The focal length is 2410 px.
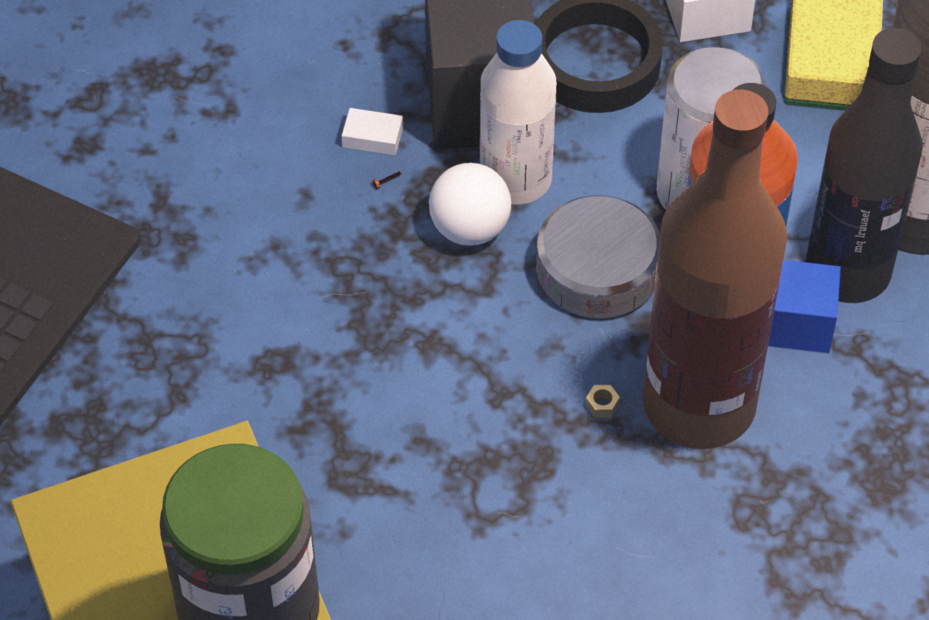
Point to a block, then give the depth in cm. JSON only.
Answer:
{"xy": [372, 131], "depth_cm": 172.2}

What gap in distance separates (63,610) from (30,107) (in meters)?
0.476

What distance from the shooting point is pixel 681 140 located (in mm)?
1621

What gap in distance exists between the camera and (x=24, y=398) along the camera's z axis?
5.277 ft

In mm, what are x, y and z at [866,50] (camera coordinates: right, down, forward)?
(290, -187, 1739)

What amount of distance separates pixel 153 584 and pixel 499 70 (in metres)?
0.424

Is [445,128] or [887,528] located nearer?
[887,528]

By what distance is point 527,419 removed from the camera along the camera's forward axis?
1598 mm

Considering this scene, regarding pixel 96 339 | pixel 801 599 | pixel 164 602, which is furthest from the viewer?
pixel 96 339

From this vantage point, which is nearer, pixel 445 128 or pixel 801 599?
pixel 801 599

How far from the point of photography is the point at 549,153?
1677mm

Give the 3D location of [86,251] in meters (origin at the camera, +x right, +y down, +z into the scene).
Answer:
(-0.260, -0.040, 1.664)

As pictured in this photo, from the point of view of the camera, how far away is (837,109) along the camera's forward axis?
175.1cm

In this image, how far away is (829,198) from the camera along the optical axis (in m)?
1.582

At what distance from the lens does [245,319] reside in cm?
164.5

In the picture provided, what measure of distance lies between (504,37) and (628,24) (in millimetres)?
215

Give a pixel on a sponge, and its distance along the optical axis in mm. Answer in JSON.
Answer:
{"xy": [829, 51], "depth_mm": 1739}

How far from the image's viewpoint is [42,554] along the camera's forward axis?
1.436m

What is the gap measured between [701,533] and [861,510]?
0.106 metres
